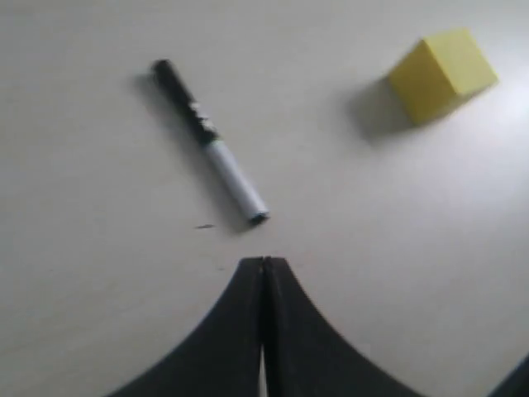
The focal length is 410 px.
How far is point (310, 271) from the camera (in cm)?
31.4
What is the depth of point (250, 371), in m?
0.07
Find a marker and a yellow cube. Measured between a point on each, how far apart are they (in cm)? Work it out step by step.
Marker: at (252, 206), depth: about 31.1 cm
Yellow cube: at (445, 70), depth: about 34.9 cm
Offset across the image: about 19.8 cm
Depth offset = 34.9 - 31.1 = 3.8 cm
Total distance = sqrt(offset across the image^2 + depth offset^2) = sqrt(19.8^2 + 3.8^2) = 20.2 cm
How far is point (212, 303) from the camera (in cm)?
28.4
